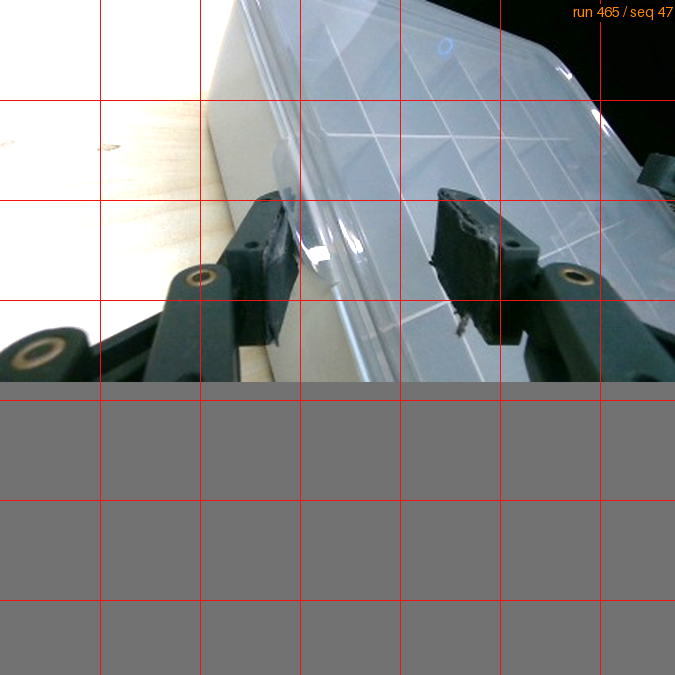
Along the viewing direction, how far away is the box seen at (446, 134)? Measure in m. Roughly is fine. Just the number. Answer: 0.21
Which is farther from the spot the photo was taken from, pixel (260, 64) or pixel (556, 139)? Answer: pixel (556, 139)
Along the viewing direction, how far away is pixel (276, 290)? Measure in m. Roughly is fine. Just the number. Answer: 0.08
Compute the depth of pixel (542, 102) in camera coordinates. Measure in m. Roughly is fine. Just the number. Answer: 0.29
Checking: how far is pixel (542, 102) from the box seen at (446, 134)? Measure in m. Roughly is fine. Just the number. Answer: 0.14
